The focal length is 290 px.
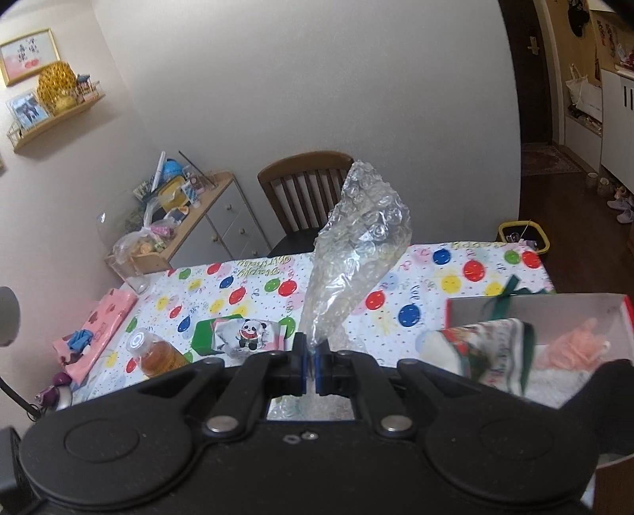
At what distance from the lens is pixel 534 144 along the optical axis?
208.2 cm

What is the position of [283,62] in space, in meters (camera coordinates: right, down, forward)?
(-0.102, -0.787, 0.920)

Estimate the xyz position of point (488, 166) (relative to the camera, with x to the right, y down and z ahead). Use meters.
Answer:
(0.749, -0.436, 1.025)

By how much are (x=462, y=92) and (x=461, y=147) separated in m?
0.234

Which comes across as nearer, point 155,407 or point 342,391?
point 155,407

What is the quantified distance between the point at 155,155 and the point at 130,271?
2.470 feet

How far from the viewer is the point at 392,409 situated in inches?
2.44

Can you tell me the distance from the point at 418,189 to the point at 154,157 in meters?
1.255

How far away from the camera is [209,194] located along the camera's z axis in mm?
1198

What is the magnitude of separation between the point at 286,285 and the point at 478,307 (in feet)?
1.309

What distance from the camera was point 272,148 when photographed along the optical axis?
1.187m

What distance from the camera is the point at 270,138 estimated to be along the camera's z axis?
3.800 feet

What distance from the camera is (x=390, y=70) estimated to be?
872 millimetres

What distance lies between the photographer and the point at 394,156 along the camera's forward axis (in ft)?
3.649

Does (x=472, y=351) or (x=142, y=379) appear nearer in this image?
(x=472, y=351)

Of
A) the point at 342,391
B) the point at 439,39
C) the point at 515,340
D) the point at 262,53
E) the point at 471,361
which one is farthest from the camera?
the point at 262,53

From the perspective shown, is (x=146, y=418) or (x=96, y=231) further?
(x=96, y=231)

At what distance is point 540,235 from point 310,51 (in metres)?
1.233

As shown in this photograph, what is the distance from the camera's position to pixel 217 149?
1227 mm

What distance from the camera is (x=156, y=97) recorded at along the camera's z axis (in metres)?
1.063

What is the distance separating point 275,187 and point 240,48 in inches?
25.54

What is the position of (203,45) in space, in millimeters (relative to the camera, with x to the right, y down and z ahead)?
(-439, -915, 885)

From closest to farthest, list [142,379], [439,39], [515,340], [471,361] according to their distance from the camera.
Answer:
[471,361] < [515,340] < [142,379] < [439,39]
